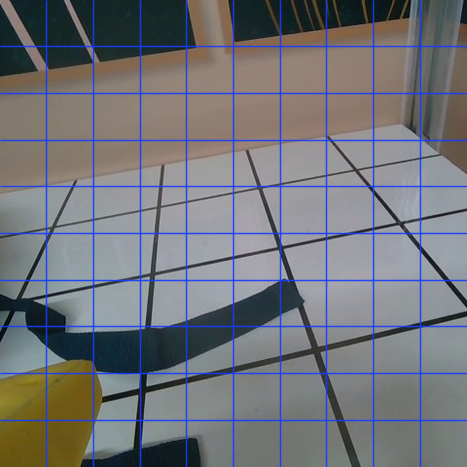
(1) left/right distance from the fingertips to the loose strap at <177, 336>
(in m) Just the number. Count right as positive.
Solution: -0.066
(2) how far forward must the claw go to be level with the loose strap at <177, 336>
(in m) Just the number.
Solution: 0.119
